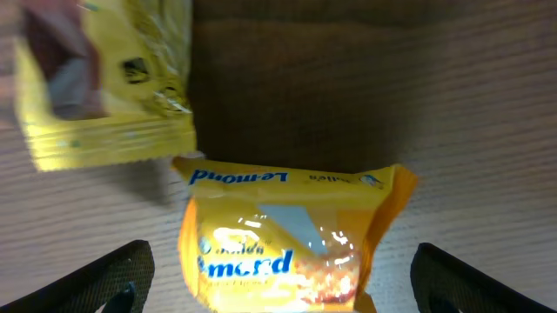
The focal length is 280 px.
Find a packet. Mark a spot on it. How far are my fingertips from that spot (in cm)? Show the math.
Where the fingertips would meet: at (277, 256), depth ≈ 9.5 cm
Packet: at (285, 226), depth ≈ 8.6 cm
Ahead = object depth - fingertip depth = 8.6 - 9.5 = -0.9 cm
Right of the fingertips ≈ 0.2 cm
Down from the fingertips ≈ -1.2 cm
Total distance = √(ahead² + right² + down²) = √((-0.9)² + 0.2² + (-1.2)²) = 1.5 cm
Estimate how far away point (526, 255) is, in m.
0.12
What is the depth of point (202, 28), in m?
0.09
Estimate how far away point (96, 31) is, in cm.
6.2
